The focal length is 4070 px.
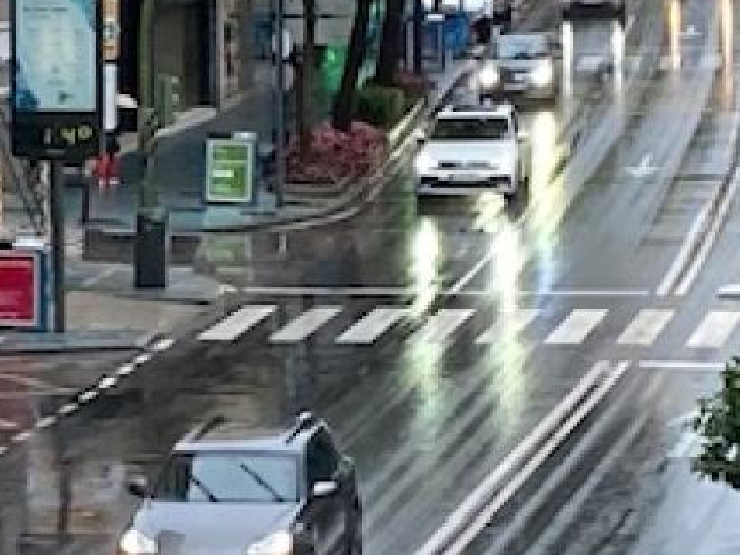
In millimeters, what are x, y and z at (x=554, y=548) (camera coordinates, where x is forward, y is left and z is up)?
(41058, -1849, -2725)

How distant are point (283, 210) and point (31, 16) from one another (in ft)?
49.0

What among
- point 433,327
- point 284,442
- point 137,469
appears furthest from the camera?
point 433,327

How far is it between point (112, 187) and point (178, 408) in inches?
1006

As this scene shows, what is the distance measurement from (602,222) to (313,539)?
105 feet

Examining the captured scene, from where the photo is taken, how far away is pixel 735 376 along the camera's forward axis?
2793 centimetres

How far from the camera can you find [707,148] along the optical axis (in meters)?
79.2

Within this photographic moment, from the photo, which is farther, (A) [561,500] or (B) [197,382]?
(B) [197,382]

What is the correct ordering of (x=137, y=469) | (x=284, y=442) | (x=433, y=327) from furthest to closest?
(x=433, y=327) → (x=137, y=469) → (x=284, y=442)

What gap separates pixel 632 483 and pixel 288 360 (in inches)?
400

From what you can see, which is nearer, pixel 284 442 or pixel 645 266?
pixel 284 442

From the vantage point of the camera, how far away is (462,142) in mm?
73351

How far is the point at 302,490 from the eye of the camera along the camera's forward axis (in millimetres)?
37729

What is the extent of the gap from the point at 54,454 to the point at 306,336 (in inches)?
393

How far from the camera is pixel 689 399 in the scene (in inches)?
2006

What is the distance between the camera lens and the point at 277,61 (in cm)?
7373

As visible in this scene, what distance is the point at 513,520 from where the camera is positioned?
4260cm

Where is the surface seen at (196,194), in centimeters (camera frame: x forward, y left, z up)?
(7424, 317, 152)

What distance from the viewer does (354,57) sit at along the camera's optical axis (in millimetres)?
79488

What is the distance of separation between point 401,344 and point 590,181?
64.2 ft

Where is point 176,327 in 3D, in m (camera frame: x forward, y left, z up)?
(58.13, 2.76, -0.71)

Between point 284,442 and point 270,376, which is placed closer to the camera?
point 284,442

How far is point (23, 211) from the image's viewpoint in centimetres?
6897
